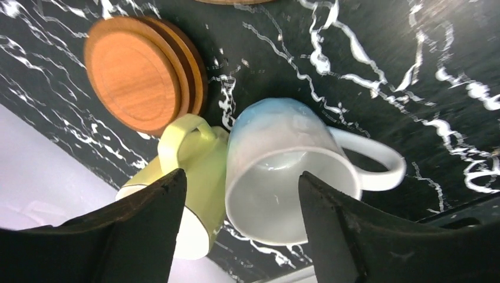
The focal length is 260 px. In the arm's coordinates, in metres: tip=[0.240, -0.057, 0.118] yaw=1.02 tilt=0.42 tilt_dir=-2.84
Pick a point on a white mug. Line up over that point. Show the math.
White mug: at (283, 142)
Where the gripper would land: (247, 162)
Offset right in the picture: about 0.020 m
Offset up in the picture: about 0.011 m
Picture right, in the arm's axes = (cos(yaw), sin(yaw)) = (cos(1.02), sin(1.02)) = (0.523, 0.852)
Picture up, in the arm's axes = (-sin(yaw), cos(yaw)) = (-0.852, 0.523)
Move = offset right * picture right + offset up * picture up = 0.020 * (0.523, 0.852) + 0.011 * (-0.852, 0.523) = (0.001, 0.023) m
Goal = tip + move = (0.240, -0.057) + (0.001, 0.023) = (0.241, -0.034) m
Length of the move = sqrt(0.001^2 + 0.023^2) = 0.023 m
Lined up before the move (within 0.02 m)? 0.023 >= 0.02, so no
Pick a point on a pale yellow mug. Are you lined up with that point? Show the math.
Pale yellow mug: at (191, 148)
Where the gripper would land: (247, 162)
Offset right in the picture: about -0.053 m
Offset up in the picture: about -0.019 m, ignoring height (the point only appears above the landing spot because of the viewpoint)
Picture right, in the arm's axes = (cos(yaw), sin(yaw)) = (cos(1.02), sin(1.02)) = (0.523, 0.852)
Picture up, in the arm's axes = (-sin(yaw), cos(yaw)) = (-0.852, 0.523)
Move = offset right * picture right + offset up * picture up = -0.053 * (0.523, 0.852) + (-0.019) * (-0.852, 0.523) = (-0.012, -0.055) m
Goal = tip + move = (0.240, -0.057) + (-0.012, -0.055) = (0.228, -0.112) m
Length of the move = sqrt((-0.012)^2 + (-0.055)^2) = 0.056 m
Lined up (within 0.02 m)? 0.056 >= 0.02, so no
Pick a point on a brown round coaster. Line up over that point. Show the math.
Brown round coaster: at (176, 38)
Where the gripper would land: (247, 162)
Offset right in the picture: about -0.085 m
Offset up in the picture: about 0.052 m
Picture right, in the arm's axes = (cos(yaw), sin(yaw)) = (cos(1.02), sin(1.02)) = (0.523, 0.852)
Picture up, in the arm's axes = (-sin(yaw), cos(yaw)) = (-0.852, 0.523)
Move = offset right * picture right + offset up * picture up = -0.085 * (0.523, 0.852) + 0.052 * (-0.852, 0.523) = (-0.089, -0.045) m
Goal = tip + move = (0.240, -0.057) + (-0.089, -0.045) = (0.151, -0.102) m
Length of the move = sqrt((-0.089)^2 + (-0.045)^2) = 0.100 m
Lined up before the move (within 0.02 m)? 0.100 >= 0.02, so no
